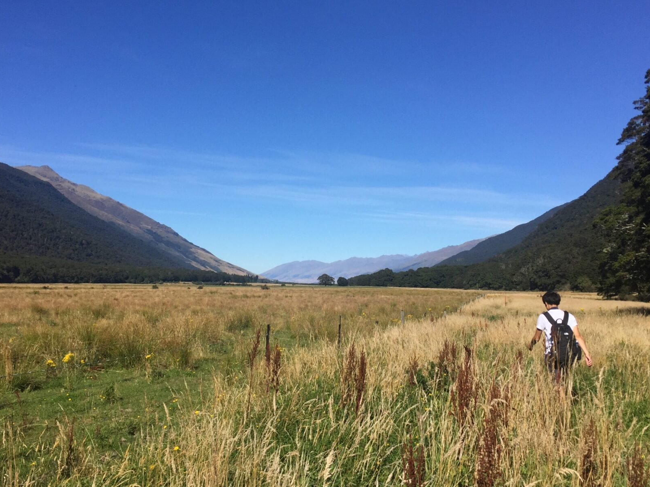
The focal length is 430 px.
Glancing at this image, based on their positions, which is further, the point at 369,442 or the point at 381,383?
the point at 381,383

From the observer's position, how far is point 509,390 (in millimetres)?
3218

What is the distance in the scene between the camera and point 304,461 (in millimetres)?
3297

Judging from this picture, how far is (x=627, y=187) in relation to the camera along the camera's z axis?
73.7 ft

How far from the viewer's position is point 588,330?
38.2ft

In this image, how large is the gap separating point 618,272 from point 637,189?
4418 millimetres

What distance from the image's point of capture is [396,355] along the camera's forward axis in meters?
6.94

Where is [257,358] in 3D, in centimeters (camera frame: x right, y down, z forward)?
(-124, 209, 773)

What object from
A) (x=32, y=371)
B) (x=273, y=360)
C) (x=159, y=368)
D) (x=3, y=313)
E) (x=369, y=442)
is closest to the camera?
(x=369, y=442)

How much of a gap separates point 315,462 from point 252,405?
4.35 ft

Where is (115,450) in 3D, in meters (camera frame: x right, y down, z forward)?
(-2.09, 2.07, 4.14)

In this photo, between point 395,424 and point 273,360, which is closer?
point 395,424

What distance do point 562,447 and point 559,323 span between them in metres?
3.05

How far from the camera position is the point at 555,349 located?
537 centimetres

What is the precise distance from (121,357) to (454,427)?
7.08 meters

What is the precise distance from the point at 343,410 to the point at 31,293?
33.1 metres

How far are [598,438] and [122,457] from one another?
398cm

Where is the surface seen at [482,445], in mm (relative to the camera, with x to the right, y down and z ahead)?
(996, 1288, 2762)

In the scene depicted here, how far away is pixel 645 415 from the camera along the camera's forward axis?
16.8ft

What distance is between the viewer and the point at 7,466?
370 cm

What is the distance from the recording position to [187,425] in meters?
4.10

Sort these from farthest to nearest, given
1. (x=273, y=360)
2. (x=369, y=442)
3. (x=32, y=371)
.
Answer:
(x=32, y=371), (x=273, y=360), (x=369, y=442)

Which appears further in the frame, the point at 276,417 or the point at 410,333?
the point at 410,333
